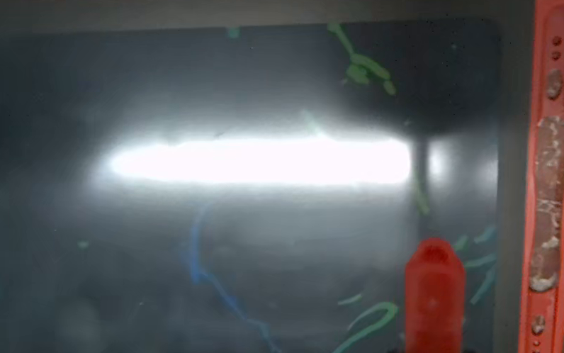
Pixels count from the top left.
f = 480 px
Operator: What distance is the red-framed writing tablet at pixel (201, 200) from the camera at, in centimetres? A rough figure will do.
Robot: roughly 16 cm
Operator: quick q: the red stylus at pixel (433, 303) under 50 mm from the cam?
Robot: no
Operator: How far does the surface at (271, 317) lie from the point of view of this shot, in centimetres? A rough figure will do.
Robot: roughly 18 cm
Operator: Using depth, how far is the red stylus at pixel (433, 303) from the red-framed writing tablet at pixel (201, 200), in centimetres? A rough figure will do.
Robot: roughly 9 cm
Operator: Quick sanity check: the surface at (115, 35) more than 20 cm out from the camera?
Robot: no
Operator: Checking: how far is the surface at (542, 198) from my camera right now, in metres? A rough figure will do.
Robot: roughly 0.14 m
